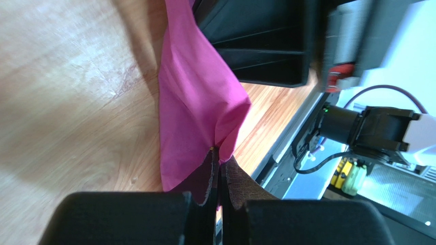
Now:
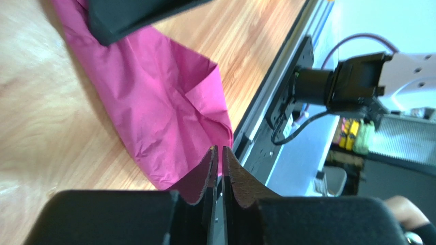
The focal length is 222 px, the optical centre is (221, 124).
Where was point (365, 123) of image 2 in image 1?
[358, 165]
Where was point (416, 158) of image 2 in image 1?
[402, 209]
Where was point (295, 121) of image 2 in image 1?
[311, 153]
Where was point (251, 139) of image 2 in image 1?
[277, 162]
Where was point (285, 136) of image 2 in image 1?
[302, 166]
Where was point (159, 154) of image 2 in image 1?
hidden
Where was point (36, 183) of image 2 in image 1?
[128, 169]
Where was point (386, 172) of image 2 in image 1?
hidden
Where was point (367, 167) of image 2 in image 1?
hidden
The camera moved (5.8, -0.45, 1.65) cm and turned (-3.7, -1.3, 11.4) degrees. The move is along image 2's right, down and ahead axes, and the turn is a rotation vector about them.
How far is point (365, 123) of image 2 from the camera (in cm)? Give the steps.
Same point in image 1: (358, 165)
Lens distortion: small
With the camera's turn undone = (358, 165) rotated by (3.7, 1.3, -11.4) degrees = (368, 122)
Parallax in x = 368 - 365 = 3 px, too small to triangulate
Depth ≈ 374.4 cm
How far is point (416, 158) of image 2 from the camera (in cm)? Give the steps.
Same point in image 1: (402, 209)
Lens distortion: small
With the camera's turn undone = (402, 209) rotated by (3.7, 1.3, -11.4) degrees = (419, 157)
Parallax in x = 419 - 416 = 3 px, too small to triangulate
Depth ≈ 360.1 cm
